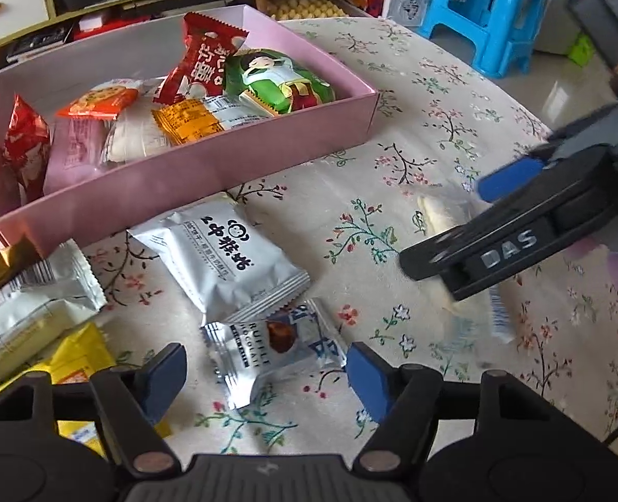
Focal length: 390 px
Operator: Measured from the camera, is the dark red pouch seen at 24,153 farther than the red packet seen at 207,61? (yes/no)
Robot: no
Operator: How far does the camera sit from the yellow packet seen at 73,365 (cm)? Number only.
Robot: 13.6
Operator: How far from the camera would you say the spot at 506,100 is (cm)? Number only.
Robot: 37.1
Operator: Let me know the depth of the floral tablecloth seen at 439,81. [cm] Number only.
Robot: 37.3
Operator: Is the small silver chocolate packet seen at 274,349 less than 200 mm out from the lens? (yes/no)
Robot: yes
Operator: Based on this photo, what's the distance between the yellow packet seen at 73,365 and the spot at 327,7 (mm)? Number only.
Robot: 1442
